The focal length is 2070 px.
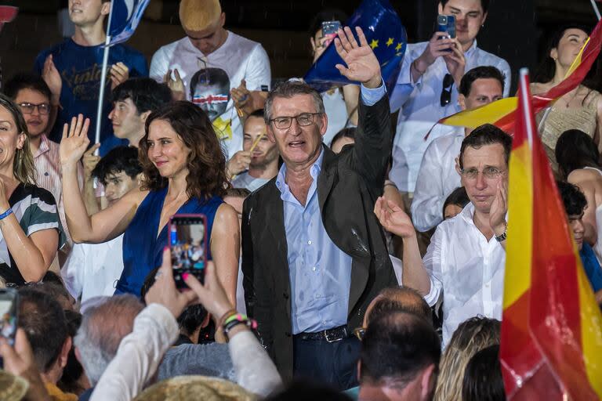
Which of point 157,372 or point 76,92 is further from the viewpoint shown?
point 76,92

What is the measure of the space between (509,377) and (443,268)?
390 cm

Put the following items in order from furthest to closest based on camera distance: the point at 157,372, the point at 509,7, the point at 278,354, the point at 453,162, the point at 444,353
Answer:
the point at 509,7
the point at 453,162
the point at 278,354
the point at 444,353
the point at 157,372

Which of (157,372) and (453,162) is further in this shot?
(453,162)

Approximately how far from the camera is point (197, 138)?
977 cm

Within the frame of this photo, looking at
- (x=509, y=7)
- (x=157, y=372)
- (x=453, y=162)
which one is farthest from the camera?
(x=509, y=7)

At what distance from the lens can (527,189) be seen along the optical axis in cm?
610

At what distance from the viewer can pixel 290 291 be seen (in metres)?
9.12

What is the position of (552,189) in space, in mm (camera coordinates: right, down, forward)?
(738, -33, 6086)

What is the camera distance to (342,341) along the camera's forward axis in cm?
895

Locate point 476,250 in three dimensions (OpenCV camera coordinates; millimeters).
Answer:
(820, 232, 9664)

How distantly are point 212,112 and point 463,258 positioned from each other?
489 centimetres

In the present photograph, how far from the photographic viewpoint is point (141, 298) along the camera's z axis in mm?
8891

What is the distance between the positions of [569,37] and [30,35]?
5977 mm

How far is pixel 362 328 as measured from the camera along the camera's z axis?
7.58 metres

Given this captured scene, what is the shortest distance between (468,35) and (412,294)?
6.96m

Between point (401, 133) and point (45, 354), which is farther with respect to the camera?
point (401, 133)

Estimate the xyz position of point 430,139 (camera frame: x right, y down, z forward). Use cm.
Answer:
(90, -43, 1437)

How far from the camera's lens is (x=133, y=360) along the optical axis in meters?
5.51

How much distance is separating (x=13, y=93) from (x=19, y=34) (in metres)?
5.32

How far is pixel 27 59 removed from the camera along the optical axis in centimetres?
1828

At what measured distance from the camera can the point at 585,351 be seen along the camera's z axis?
5855 millimetres

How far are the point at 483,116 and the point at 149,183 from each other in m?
2.13
